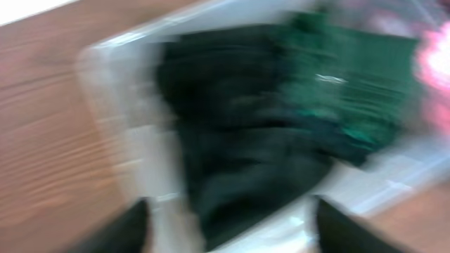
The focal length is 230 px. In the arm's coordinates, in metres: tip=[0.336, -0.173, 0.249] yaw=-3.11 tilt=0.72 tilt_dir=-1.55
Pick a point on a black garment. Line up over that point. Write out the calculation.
Black garment: pixel (256, 162)
Where the gripper would land: (224, 195)
Gap right in the image ≈ 0.042 m
Gap up in the image ≈ 0.041 m
Image right, in the arm's axes = (cos(yaw), sin(yaw)) = (cos(-3.11), sin(-3.11)) = (-1.000, -0.032)
Image up, in the arm's axes = (-sin(yaw), cos(yaw)) = (0.032, -1.000)
Move = gap right · image right + gap up · image up = 0.042 · (-1.000, -0.032) + 0.041 · (0.032, -1.000) = (-0.041, -0.042) m
Goal = tip + move = (0.336, -0.173) + (-0.041, -0.042) = (0.295, -0.215) m
Length of the move = √((-0.041)² + (-0.042)²) = 0.059 m
Lined up to begin with (within 0.02 m)? 0.059 ≥ 0.02, so no
